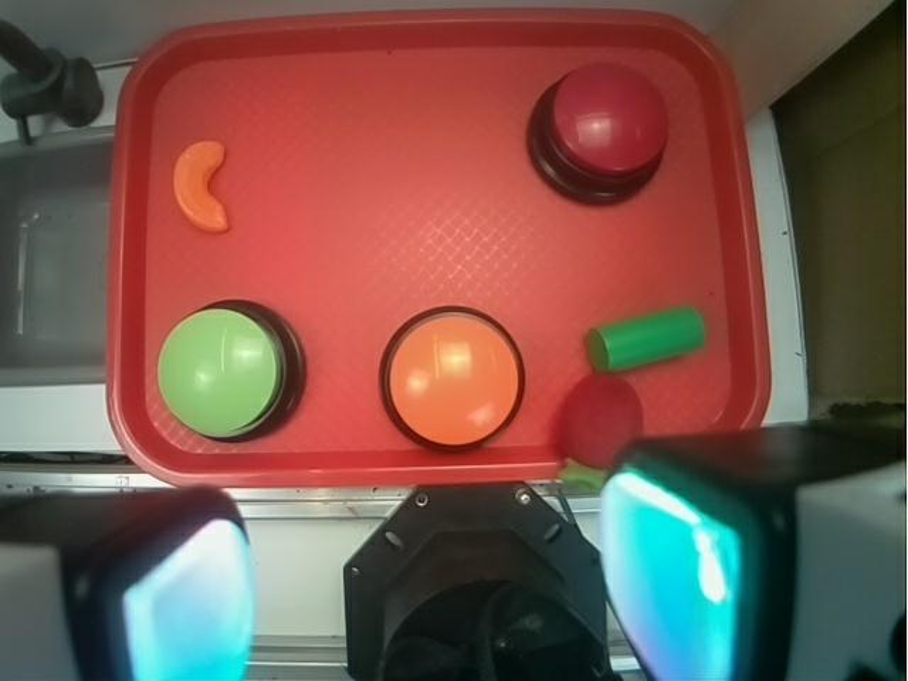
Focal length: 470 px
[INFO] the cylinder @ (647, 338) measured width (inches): 1.2
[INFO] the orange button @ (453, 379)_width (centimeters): 8.5
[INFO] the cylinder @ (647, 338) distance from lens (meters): 0.281
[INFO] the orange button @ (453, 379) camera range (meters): 0.275
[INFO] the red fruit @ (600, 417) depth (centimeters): 26.6
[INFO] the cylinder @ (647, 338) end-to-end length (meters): 0.072
